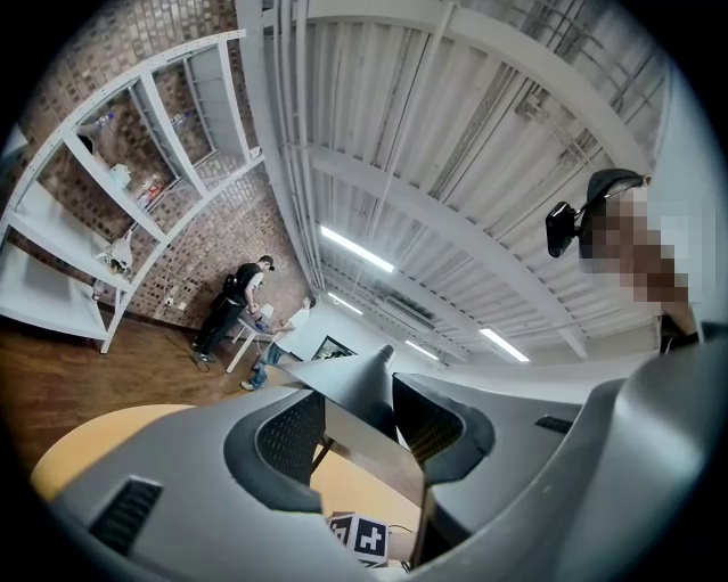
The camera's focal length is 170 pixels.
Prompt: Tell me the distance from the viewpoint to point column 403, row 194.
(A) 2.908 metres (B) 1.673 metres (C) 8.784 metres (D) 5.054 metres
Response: (B) 1.673 metres

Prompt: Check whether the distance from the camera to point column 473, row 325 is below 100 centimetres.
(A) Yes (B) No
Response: (B) No

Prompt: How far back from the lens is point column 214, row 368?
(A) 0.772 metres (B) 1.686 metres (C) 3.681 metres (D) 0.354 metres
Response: (B) 1.686 metres

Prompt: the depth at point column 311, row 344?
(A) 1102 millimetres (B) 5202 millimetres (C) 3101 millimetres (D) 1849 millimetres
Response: (B) 5202 millimetres

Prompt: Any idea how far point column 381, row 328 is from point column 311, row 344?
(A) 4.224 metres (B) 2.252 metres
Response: (B) 2.252 metres

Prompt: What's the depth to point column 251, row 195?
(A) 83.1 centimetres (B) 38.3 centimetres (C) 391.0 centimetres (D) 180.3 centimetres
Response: (D) 180.3 centimetres

